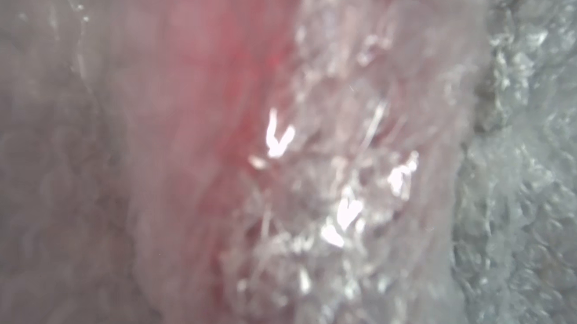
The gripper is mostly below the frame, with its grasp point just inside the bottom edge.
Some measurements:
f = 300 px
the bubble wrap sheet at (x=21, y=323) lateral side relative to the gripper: Left.
